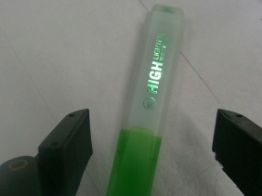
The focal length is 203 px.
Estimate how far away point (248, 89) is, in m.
0.129
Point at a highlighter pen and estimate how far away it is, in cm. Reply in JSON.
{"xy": [147, 122], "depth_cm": 11.4}
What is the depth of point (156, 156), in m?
0.114
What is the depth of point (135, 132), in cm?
11.2
